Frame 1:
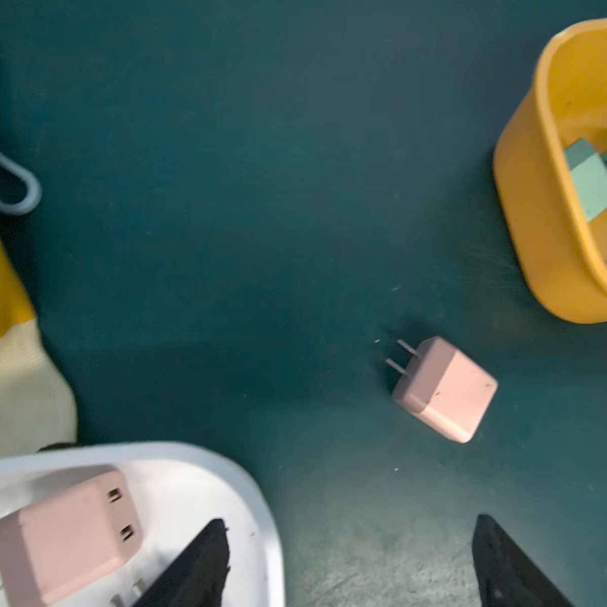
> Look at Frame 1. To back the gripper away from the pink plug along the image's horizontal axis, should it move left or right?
left
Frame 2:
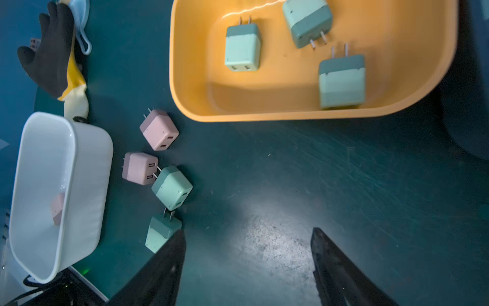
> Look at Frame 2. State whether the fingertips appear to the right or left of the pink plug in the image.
right
